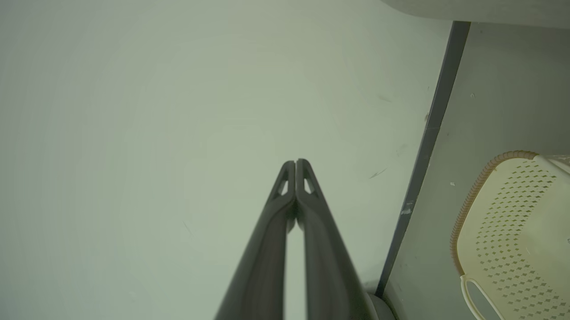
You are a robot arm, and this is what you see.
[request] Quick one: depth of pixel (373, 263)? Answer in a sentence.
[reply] The distance from the camera to pixel (373, 263) is 1018 mm.
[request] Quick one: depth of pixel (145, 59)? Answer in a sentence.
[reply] The distance from the camera to pixel (145, 59) is 438 mm.
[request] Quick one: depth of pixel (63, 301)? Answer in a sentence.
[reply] The distance from the camera to pixel (63, 301) is 900 mm.
